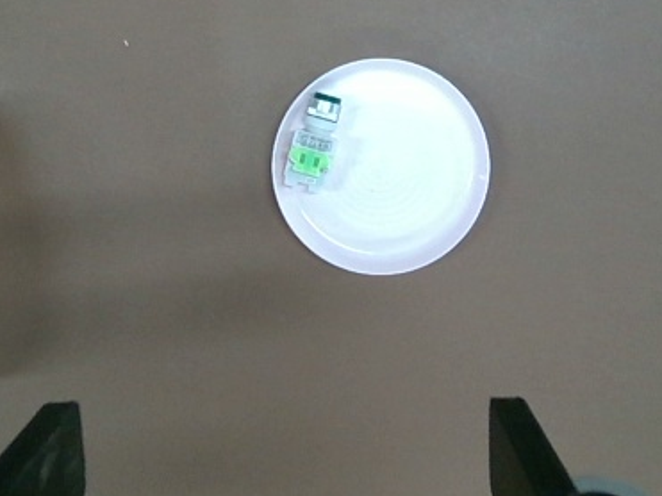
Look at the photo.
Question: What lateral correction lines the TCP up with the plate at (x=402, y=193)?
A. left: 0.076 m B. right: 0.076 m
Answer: B. right: 0.076 m

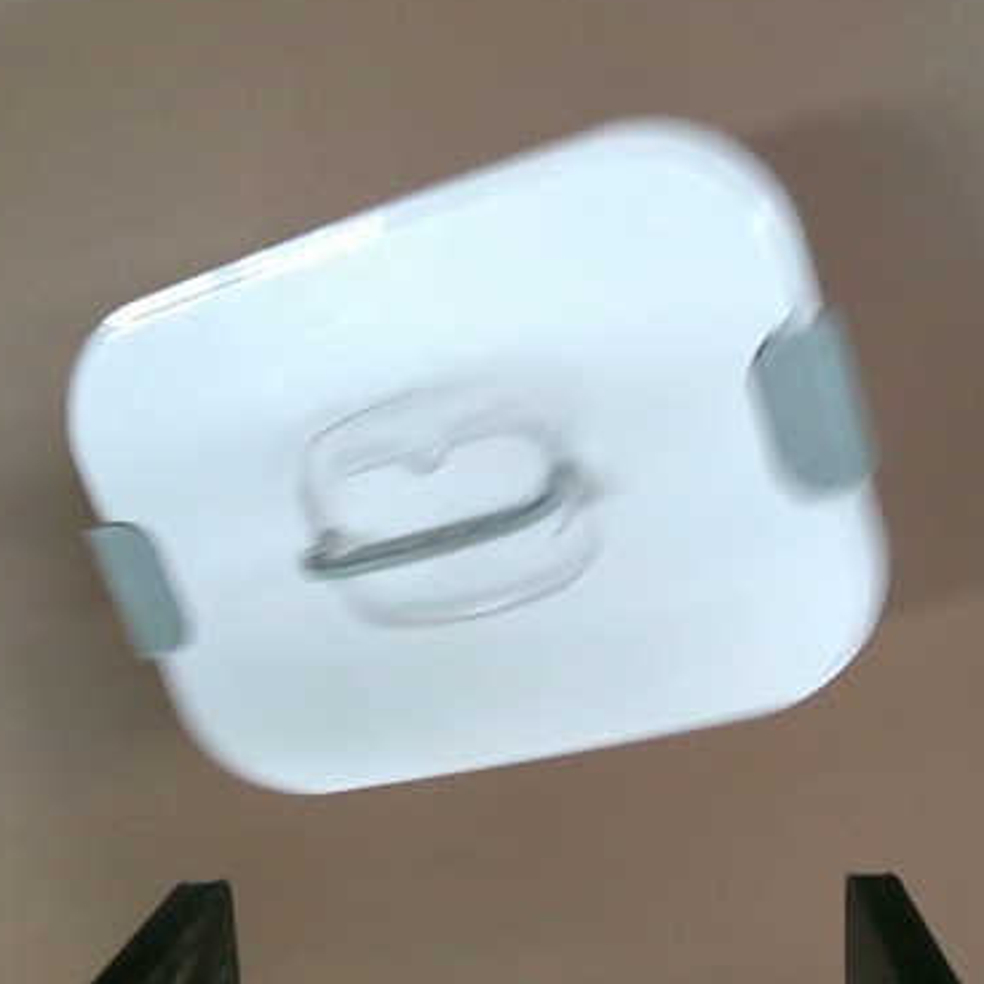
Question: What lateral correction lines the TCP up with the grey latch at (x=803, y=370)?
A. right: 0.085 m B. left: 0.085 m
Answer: A. right: 0.085 m

